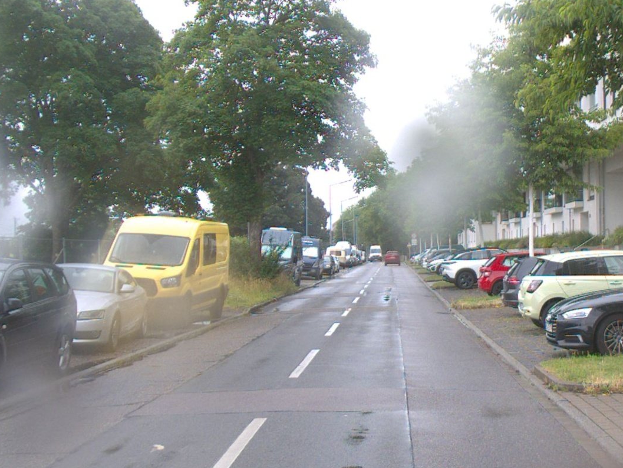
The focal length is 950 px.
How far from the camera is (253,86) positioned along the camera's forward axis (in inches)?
1412

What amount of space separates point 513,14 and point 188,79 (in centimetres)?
3014

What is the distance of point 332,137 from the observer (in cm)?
4007

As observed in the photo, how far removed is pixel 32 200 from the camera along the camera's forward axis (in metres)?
59.5

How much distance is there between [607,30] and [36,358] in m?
7.91

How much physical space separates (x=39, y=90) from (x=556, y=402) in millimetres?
42842

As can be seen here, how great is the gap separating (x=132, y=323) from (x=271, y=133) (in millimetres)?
19341

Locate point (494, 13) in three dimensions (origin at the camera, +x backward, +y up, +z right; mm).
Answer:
(-10407, 2327, 2014)

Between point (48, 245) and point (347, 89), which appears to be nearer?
point (347, 89)

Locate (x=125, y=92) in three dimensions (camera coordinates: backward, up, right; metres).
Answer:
(-60.18, 8.21, -11.34)

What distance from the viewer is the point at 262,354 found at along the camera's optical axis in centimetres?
1553

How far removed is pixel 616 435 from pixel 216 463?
3.52 metres

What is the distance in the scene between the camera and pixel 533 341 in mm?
17125

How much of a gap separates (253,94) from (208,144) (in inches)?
117

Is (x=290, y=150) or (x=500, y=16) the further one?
(x=290, y=150)

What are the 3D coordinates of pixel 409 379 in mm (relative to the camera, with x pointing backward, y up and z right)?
(-11926, -1743, 1239)

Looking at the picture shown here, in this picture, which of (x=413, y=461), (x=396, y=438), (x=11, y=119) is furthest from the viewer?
(x=11, y=119)

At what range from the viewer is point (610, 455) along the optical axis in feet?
24.0

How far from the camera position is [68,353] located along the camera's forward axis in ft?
44.9

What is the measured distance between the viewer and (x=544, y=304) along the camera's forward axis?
705 inches

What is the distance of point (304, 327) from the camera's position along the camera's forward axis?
21039 millimetres

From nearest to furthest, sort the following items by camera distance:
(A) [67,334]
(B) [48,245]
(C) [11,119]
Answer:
1. (A) [67,334]
2. (C) [11,119]
3. (B) [48,245]
